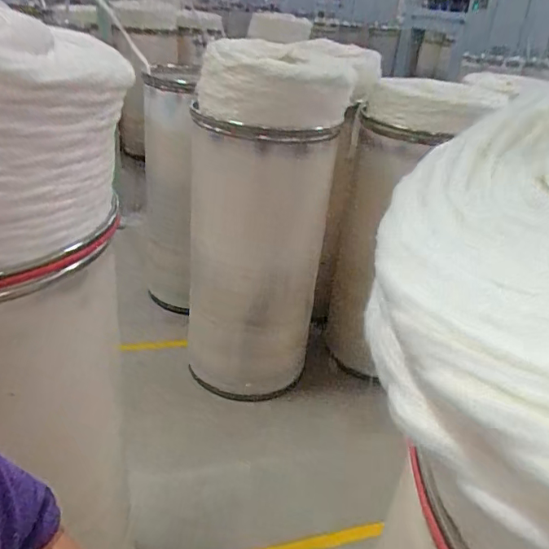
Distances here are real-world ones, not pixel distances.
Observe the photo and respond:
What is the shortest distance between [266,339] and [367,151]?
0.760 m

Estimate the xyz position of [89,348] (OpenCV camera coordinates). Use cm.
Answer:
(-35.3, 14.0, 95.2)

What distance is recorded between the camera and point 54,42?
729mm

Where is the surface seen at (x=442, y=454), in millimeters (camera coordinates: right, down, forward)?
(81, 87, 242)

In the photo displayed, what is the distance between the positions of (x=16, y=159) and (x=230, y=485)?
1422mm

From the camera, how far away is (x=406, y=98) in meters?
1.695

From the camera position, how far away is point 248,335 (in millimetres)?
1892

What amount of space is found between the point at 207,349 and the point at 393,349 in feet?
5.685

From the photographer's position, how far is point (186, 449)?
1743 mm

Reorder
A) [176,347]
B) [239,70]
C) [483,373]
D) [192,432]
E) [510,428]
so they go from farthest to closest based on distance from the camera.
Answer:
[176,347] → [192,432] → [239,70] → [483,373] → [510,428]

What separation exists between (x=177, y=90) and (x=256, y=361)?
3.436ft

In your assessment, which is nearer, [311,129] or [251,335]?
[311,129]

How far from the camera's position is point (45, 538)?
34.7cm

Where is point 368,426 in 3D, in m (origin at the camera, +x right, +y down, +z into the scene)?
(0.373, 0.602, 1.982)

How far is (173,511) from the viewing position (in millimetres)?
1534

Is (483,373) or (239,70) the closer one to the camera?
(483,373)

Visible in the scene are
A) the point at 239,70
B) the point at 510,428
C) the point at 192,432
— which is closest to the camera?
the point at 510,428

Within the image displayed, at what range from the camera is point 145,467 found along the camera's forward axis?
5.263 ft

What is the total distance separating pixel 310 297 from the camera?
1.732 metres

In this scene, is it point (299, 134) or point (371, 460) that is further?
point (371, 460)

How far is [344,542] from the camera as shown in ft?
4.822

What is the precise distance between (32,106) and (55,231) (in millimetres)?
166

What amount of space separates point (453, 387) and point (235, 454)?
171.1 cm
